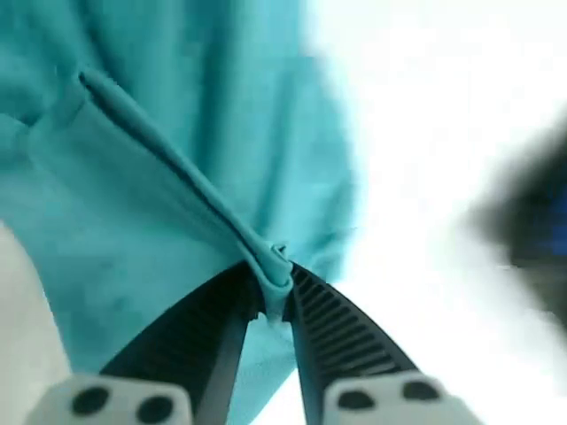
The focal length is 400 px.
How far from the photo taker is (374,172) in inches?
8.01

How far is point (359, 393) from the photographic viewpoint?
75 mm

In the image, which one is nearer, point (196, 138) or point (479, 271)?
point (196, 138)

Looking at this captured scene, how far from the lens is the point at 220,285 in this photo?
0.401 ft

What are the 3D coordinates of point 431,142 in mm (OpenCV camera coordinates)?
(71, -36, 204)

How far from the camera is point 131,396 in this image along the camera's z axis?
72mm

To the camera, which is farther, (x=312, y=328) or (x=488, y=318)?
(x=488, y=318)

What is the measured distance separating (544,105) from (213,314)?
19.9 cm

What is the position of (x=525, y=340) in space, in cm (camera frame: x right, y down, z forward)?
(13.4, 7.4, 23.1)

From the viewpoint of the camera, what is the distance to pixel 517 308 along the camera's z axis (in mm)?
227

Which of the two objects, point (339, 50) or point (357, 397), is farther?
point (339, 50)

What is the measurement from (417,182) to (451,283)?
0.197ft

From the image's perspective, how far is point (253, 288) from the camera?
12.7 centimetres

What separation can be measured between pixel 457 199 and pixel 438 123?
42mm

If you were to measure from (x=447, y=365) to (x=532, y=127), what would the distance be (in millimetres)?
138

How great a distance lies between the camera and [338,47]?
0.19m

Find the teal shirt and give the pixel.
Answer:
(159,204)

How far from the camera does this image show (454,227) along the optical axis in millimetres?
214
